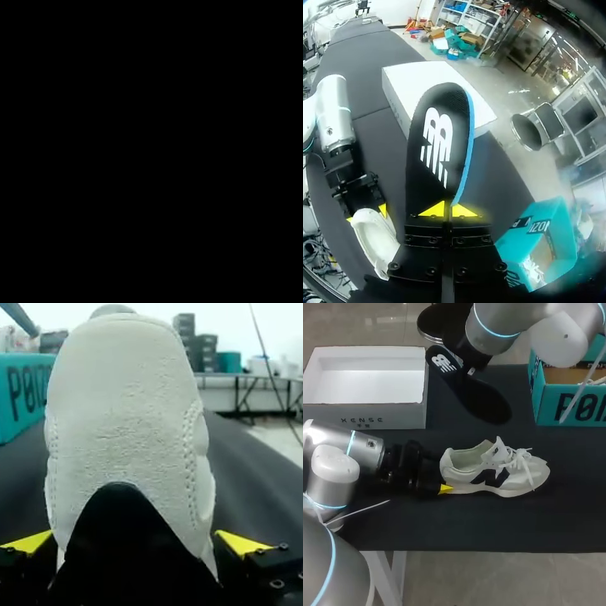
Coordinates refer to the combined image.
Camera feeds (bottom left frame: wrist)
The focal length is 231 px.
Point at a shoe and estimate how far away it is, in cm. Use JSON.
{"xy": [128, 420], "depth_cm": 8.0}
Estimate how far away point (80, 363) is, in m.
0.083
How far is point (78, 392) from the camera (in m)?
0.082
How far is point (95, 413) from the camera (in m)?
0.080
